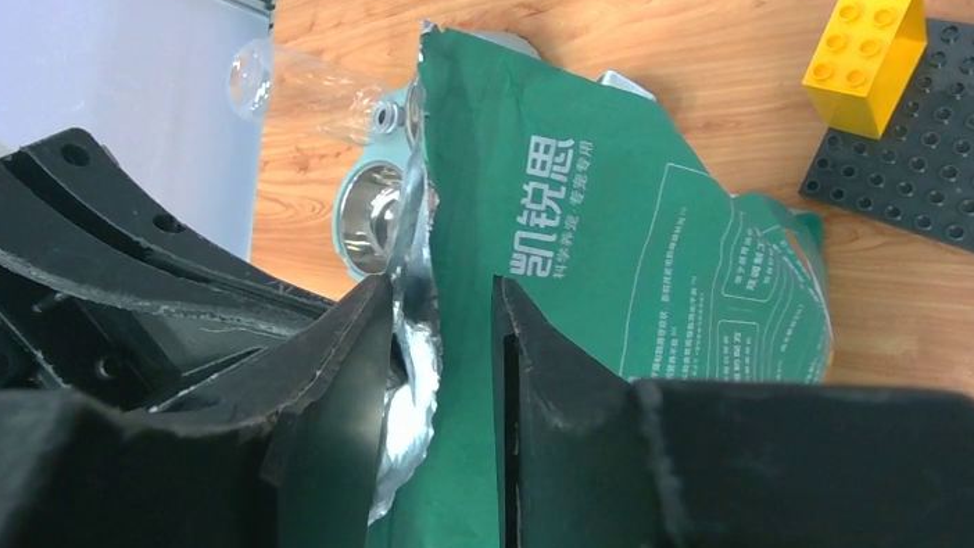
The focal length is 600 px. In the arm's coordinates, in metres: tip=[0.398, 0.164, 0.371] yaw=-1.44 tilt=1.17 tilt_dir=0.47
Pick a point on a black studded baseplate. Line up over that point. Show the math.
Black studded baseplate: at (951, 179)
Where the gripper would land: (433, 290)
Offset right in the image ≈ 0.110 m
Offset up in the image ≈ 0.073 m
Image right, in the arm's axes = (cos(yaw), sin(yaw)) = (cos(-1.44), sin(-1.44)) = (0.130, -0.991)
Image up, in the arm's axes = (-sin(yaw), cos(yaw)) = (0.991, 0.130)
Move = offset right * image right + offset up * image up = 0.110 * (0.130, -0.991) + 0.073 * (0.991, 0.130) = (0.087, -0.100) m
Goal = tip + move = (0.398, 0.164) + (0.087, -0.100) = (0.485, 0.064) m
Distance to move = sqrt(0.087^2 + (-0.100)^2) = 0.133 m
Lined up already (within 0.02 m)? 0.133 >= 0.02, so no
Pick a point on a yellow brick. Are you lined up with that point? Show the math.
Yellow brick: at (869, 49)
Where the gripper would land: (433, 290)
Offset right in the image ≈ 0.084 m
Offset up in the image ≈ 0.129 m
Image right, in the arm's axes = (cos(yaw), sin(yaw)) = (cos(-1.44), sin(-1.44)) = (0.130, -0.991)
Image up, in the arm's axes = (-sin(yaw), cos(yaw)) = (0.991, 0.130)
Move = offset right * image right + offset up * image up = 0.084 * (0.130, -0.991) + 0.129 * (0.991, 0.130) = (0.139, -0.066) m
Goal = tip + move = (0.398, 0.164) + (0.139, -0.066) = (0.537, 0.098) m
Distance to move = sqrt(0.139^2 + (-0.066)^2) = 0.154 m
Lined up (within 0.02 m)? 0.154 >= 0.02, so no
